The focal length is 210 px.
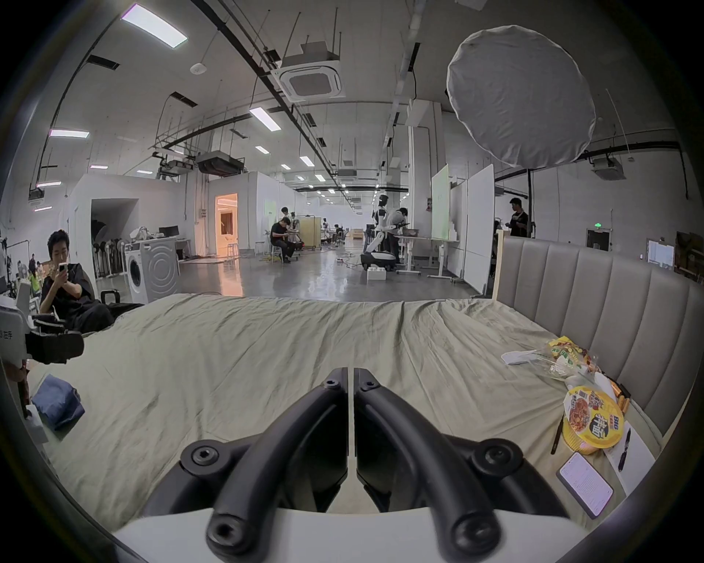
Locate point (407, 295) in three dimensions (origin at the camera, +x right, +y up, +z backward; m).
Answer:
(0.746, -0.185, -2.741)

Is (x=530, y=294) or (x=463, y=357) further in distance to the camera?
(x=530, y=294)

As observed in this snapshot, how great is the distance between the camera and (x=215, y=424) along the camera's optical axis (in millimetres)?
272

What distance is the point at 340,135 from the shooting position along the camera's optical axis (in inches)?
245.04

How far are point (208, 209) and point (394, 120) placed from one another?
707.6cm

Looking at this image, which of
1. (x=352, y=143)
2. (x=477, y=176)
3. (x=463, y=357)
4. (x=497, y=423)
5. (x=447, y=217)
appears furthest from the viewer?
(x=352, y=143)

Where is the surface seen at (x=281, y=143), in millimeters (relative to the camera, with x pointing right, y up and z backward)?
(-2537, 4935, -6085)

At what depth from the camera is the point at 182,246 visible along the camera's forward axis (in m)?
5.631

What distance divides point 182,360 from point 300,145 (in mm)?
7711

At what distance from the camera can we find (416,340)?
0.621m

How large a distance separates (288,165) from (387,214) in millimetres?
5372

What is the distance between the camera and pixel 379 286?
10.385 feet

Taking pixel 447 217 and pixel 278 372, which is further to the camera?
pixel 447 217

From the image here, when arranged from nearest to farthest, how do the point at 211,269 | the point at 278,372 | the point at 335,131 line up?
the point at 278,372
the point at 211,269
the point at 335,131

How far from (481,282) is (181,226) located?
8.666 metres

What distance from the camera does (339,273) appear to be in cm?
407.5

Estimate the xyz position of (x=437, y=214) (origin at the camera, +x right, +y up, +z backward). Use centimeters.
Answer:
(175.9, 140.1, -393.8)

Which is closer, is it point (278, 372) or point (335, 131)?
point (278, 372)

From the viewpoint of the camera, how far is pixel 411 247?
3867 mm

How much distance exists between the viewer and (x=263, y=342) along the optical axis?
58.6 centimetres

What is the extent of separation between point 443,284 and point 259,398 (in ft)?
10.960

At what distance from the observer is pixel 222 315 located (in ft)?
2.500

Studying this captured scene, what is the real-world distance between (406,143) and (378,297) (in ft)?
19.350
